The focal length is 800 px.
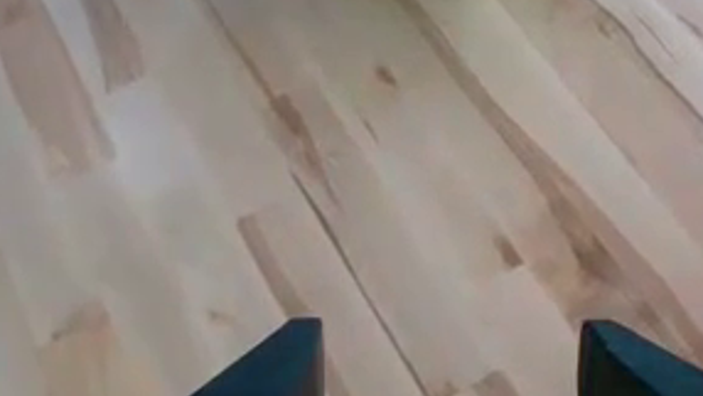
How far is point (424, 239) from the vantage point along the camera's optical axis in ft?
1.51

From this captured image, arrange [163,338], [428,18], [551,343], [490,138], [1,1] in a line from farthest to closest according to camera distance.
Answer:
[1,1]
[428,18]
[490,138]
[163,338]
[551,343]

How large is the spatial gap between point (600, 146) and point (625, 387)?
1.335ft

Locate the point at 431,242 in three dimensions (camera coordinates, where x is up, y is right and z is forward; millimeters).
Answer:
(-26, 46, 461)

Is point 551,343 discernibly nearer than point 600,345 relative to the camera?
No

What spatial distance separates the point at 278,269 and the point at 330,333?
0.05 m

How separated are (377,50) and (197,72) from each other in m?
0.12

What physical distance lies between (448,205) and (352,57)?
0.12 metres

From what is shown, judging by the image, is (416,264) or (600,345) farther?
(416,264)

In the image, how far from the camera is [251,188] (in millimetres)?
491

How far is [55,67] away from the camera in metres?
0.55

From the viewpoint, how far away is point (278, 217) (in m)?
0.48

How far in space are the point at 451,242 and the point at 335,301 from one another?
74 mm

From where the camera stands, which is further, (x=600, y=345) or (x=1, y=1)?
(x=1, y=1)

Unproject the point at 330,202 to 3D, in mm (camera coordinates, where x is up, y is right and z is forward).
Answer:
(-3, -12, 480)

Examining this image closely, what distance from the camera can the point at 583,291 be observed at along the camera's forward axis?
43.6cm

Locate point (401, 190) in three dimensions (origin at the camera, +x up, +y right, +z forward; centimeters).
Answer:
(0.4, 3.0, 47.8)

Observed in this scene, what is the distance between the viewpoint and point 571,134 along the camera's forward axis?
48.1 centimetres

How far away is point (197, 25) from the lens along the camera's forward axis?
1.811ft

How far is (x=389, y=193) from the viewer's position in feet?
1.57

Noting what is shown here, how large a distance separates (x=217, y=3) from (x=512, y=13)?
200 millimetres

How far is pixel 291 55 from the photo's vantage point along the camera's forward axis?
0.53 meters

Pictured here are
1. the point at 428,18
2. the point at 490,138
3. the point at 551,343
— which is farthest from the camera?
the point at 428,18
